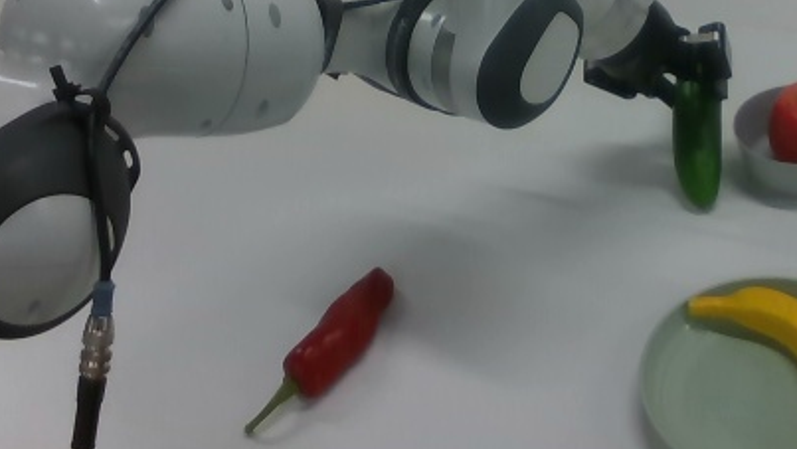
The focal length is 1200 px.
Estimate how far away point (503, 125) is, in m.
0.881
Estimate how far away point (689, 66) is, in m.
1.057
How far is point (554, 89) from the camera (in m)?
0.880
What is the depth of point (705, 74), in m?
1.059
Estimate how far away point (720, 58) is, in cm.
102.5
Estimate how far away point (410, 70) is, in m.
0.898
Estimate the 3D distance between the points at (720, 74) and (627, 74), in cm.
9.8
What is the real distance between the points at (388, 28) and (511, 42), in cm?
11.1
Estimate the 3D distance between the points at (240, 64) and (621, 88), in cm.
48.8
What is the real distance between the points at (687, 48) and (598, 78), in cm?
9.5
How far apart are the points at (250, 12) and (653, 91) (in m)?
0.507
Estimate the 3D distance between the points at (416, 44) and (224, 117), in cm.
22.5
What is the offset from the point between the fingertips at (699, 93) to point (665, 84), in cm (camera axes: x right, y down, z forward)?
-3.2, -0.9, -0.2
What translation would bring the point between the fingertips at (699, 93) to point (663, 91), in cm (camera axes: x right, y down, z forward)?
-3.5, -0.2, -0.9
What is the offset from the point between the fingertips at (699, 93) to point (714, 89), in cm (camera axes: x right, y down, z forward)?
0.8, -0.5, -3.6
